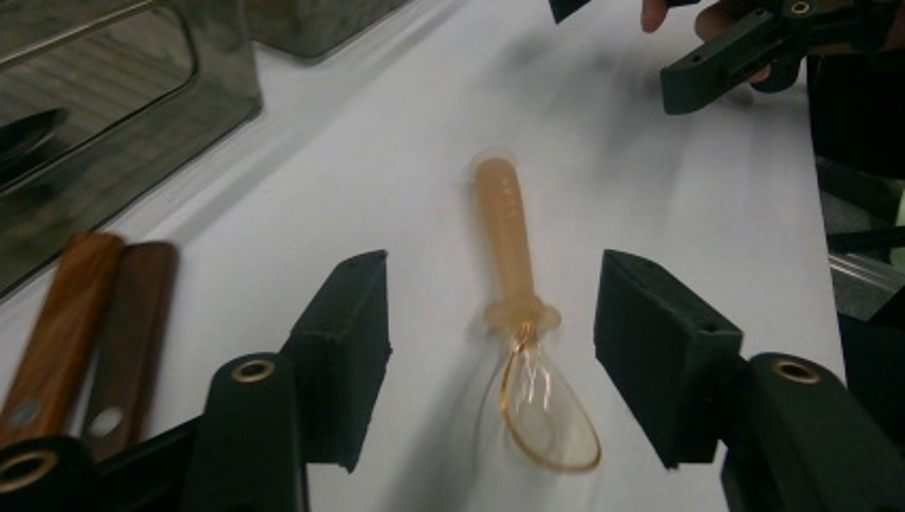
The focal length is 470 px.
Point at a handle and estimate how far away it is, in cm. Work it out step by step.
Location: (45, 389)
Opposite edges: (32, 330), (90, 352)
Size in the image = sqrt((90 - 32)**2 + (352 - 330)**2) = 62 px
True size ~ 1.7 cm
Distance = focal length * true size / size in the image = 470 * 1.7 / 62 = 12.9 cm
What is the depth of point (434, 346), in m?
0.155
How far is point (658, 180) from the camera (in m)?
0.225
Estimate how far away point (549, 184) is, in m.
0.214
